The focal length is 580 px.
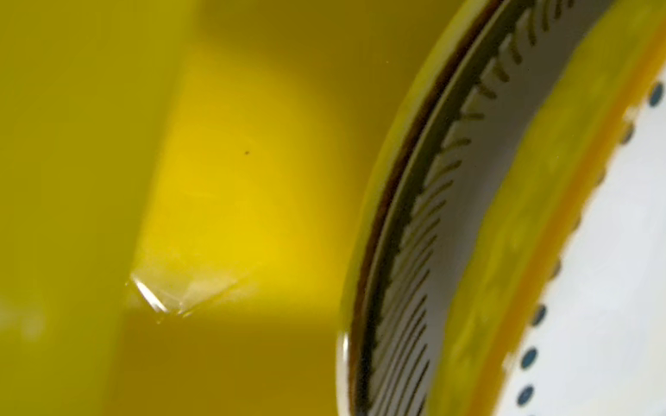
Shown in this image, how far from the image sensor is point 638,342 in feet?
0.495

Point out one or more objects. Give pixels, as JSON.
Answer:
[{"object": "striped-rim plate", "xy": [452, 153]}]

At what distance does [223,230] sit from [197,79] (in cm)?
3.3

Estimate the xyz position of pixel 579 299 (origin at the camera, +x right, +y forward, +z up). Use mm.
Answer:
(56, 127, -19)

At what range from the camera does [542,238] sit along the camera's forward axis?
0.217ft

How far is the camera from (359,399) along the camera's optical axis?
0.095 metres

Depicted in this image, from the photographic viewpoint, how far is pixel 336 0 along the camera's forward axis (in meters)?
0.122

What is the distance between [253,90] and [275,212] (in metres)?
0.028

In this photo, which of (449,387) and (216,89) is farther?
(216,89)

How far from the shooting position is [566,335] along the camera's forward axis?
0.131 metres

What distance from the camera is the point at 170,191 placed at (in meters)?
0.131

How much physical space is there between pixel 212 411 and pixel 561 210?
0.387ft

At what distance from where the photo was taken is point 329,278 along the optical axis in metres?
0.151

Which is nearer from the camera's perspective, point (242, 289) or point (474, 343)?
point (474, 343)

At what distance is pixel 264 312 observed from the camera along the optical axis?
150mm

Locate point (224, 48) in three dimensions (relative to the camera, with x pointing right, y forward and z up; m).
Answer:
(-0.021, 0.121, 0.031)

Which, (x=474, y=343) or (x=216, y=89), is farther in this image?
(x=216, y=89)
